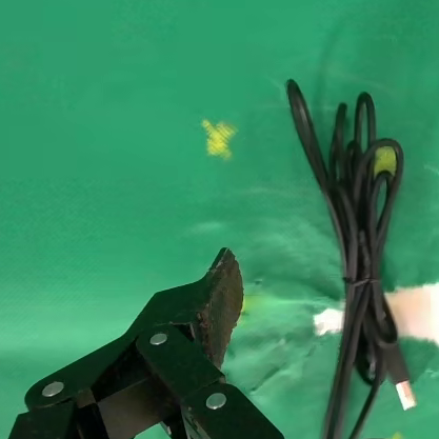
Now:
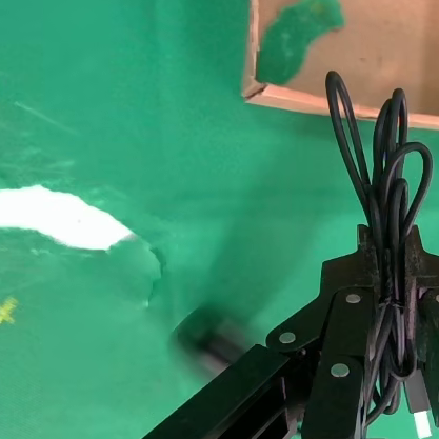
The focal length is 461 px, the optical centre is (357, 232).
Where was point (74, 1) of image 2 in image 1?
out of view
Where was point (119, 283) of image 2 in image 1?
out of view
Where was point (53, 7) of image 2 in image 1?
out of view
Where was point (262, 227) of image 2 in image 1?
out of view
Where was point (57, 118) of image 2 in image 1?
out of view
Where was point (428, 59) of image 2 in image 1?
out of view
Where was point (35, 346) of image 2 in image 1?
out of view
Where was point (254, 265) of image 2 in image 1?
out of view
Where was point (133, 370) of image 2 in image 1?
out of view
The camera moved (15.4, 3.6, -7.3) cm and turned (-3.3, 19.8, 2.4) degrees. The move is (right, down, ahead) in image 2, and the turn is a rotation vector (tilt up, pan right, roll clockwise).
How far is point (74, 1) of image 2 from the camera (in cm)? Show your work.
In image 1: out of view, so can't triangulate
Depth by eye ≈ 26.1 cm
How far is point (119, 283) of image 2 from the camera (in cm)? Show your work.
In image 1: out of view, so can't triangulate
Depth by eye ≈ 28.6 cm
